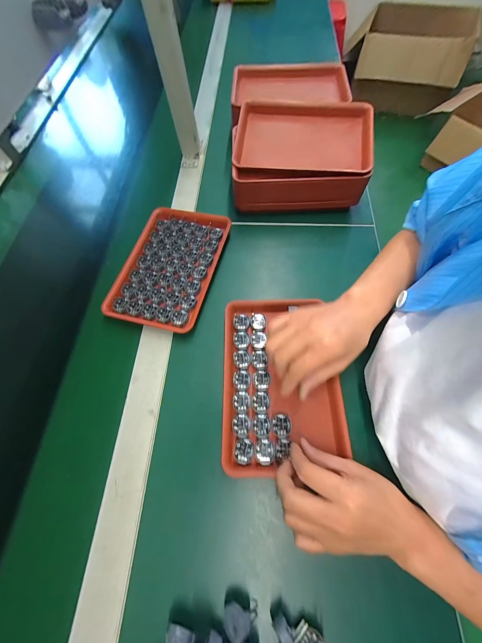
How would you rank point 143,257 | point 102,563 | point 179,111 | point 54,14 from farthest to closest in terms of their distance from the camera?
point 179,111 > point 143,257 > point 102,563 > point 54,14

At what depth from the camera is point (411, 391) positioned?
247 millimetres

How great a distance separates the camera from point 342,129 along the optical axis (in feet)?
1.520

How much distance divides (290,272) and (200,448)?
0.370m

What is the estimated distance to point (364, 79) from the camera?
1.497 metres

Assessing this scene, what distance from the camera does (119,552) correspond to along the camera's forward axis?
0.284 meters

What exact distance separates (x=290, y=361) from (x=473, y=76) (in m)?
2.643

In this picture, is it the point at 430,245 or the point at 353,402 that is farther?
the point at 353,402

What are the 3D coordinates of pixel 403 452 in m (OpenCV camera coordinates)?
(0.168, 0.136, 0.253)

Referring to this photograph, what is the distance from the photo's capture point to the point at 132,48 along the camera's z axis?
0.927m

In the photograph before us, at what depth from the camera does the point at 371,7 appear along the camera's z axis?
1.360 metres

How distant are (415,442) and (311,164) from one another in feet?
1.696

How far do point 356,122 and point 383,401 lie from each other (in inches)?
19.39

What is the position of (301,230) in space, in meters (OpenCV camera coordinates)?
(0.117, -0.174, 0.470)

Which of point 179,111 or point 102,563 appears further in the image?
point 179,111

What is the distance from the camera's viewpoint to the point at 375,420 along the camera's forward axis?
0.292 meters

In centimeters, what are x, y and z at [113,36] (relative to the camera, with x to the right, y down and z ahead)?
(-46.9, -104.7, 90.3)

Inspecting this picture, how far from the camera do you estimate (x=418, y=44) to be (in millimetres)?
1439

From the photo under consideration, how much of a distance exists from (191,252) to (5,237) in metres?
0.649

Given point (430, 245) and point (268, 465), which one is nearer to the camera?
point (430, 245)

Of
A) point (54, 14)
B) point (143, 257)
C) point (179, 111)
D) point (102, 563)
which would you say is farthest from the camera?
point (179, 111)

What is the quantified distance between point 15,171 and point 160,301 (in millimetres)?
585

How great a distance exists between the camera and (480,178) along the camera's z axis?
21.6 centimetres
